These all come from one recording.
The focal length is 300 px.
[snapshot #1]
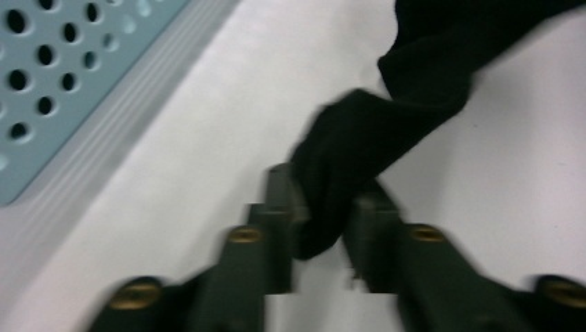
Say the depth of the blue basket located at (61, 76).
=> about 13.2 cm
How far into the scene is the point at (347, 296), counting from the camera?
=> about 11.7 cm
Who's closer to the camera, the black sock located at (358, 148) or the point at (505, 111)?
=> the black sock located at (358, 148)
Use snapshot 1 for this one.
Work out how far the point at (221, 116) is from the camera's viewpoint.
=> about 15.7 cm
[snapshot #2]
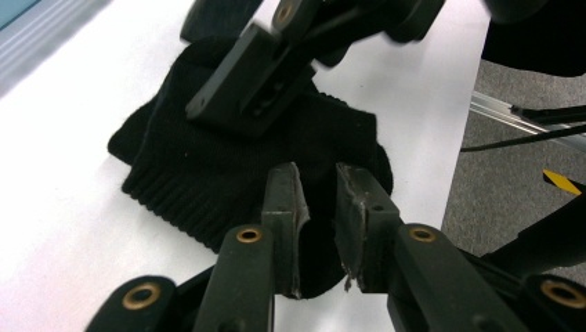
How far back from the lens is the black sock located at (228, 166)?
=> about 11.0 cm
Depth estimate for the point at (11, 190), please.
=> about 12.5 cm
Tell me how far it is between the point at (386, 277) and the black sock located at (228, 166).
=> about 6.5 cm
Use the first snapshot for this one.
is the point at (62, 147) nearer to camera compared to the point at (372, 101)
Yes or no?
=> no
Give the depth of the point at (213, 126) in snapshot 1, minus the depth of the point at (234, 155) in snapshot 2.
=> 4.4 cm
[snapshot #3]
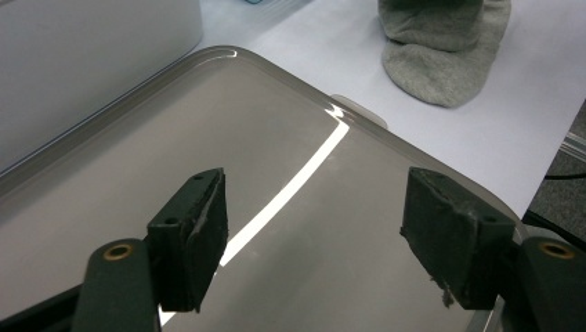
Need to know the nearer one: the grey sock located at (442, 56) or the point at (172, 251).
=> the point at (172, 251)
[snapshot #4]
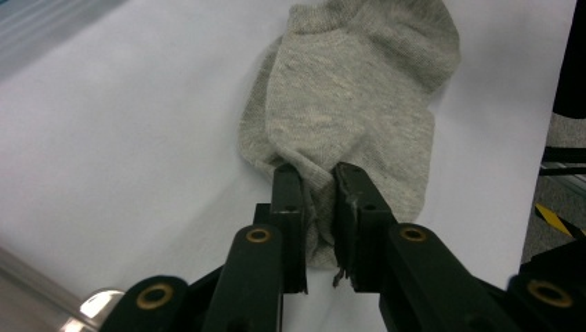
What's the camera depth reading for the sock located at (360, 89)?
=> about 13.7 cm
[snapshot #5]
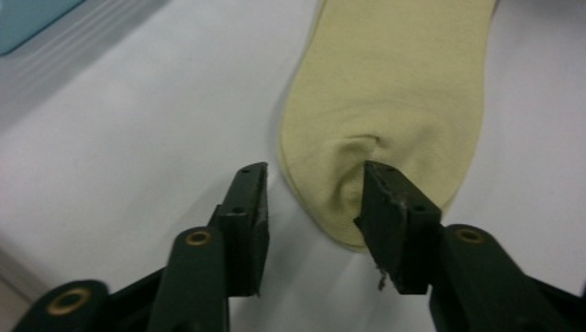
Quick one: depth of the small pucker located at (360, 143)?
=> about 11.5 cm
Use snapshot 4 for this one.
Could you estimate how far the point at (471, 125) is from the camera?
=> about 16.3 cm
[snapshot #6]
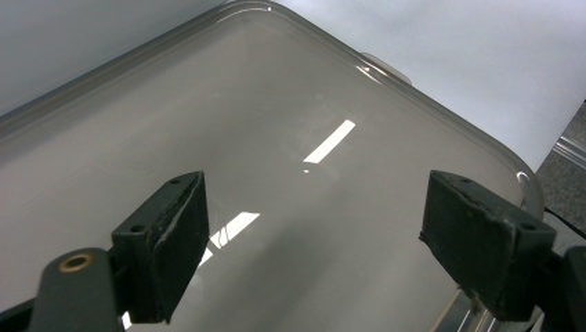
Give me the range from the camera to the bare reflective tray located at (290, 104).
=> about 18.3 cm
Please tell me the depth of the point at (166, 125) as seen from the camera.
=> about 16.9 cm
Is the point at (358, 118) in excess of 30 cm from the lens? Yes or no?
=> no
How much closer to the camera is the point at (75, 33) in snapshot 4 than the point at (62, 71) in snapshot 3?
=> 2.5 cm
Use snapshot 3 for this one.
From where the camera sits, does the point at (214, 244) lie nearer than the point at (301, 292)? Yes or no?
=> yes
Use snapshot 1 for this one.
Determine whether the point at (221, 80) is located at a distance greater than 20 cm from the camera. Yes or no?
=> no
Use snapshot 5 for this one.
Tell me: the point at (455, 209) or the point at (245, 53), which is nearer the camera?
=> the point at (455, 209)
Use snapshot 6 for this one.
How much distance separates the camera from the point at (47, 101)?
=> about 16.7 cm
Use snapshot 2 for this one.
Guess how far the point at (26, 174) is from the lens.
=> about 12.9 cm
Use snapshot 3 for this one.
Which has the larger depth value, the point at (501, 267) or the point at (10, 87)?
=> the point at (10, 87)
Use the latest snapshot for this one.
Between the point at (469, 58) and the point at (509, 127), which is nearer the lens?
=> the point at (509, 127)
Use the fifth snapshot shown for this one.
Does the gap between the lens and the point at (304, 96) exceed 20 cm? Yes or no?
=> no
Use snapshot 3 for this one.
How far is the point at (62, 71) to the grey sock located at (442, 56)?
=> about 24.1 cm
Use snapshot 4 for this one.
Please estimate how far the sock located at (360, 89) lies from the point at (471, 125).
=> about 7.3 cm
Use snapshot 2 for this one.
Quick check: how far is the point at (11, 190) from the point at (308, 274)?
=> about 12.9 cm
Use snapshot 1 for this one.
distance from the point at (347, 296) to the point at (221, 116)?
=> about 10.5 cm
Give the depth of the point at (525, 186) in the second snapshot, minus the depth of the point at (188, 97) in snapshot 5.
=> 81.9 cm
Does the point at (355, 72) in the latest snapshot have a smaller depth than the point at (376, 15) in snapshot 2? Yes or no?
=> no
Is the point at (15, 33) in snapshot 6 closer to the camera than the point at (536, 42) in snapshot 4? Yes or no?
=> yes
